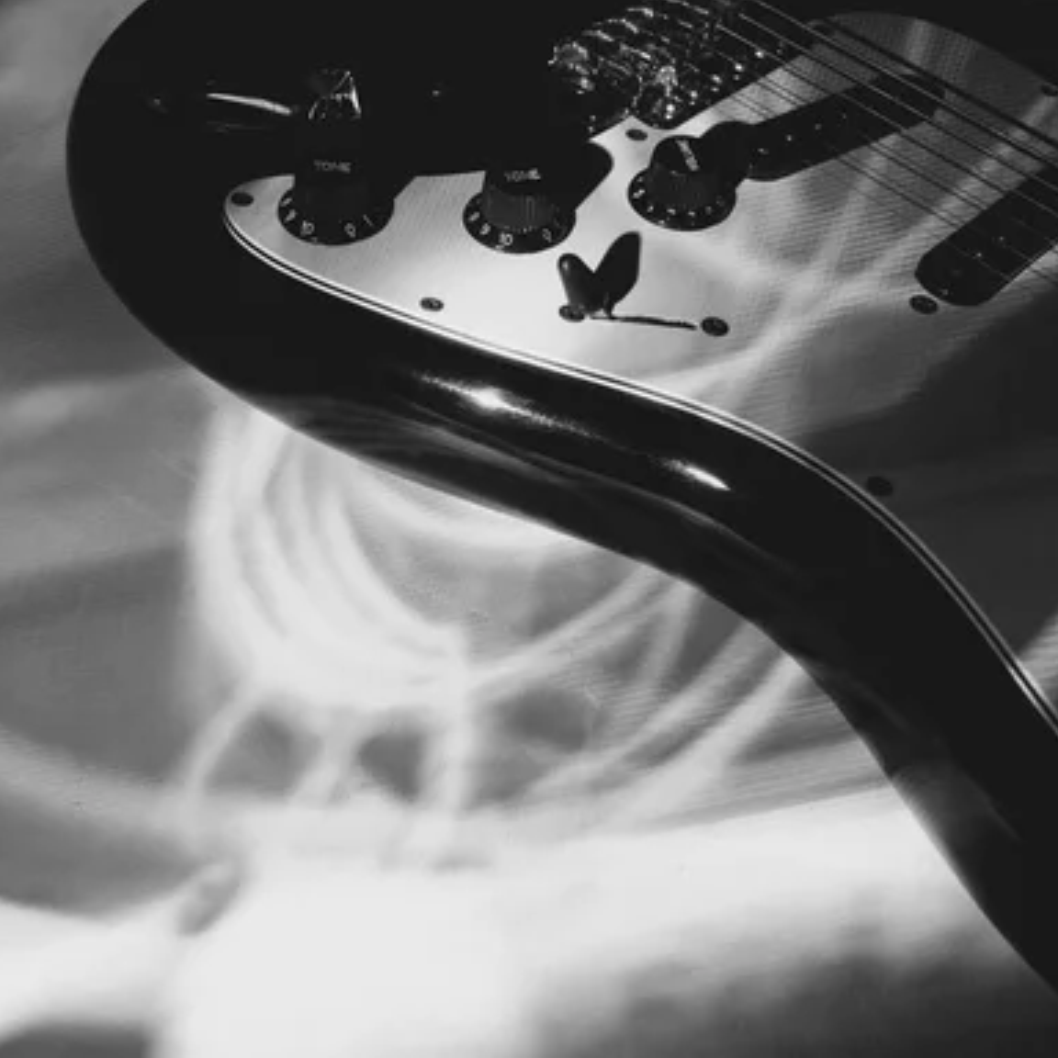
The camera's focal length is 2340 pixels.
**Question:** How much is the width of the volume knob at (692, 180), in cm? Digits only.
**Answer:** 2.2

**Question:** What is the distance between the camera and the volume knob at (692, 180), in cm? Digits only.
**Answer:** 52.0

**Question:** The guitar bridge at (673, 56) is how far from the camera, in cm? Digits only.
**Answer:** 55.8

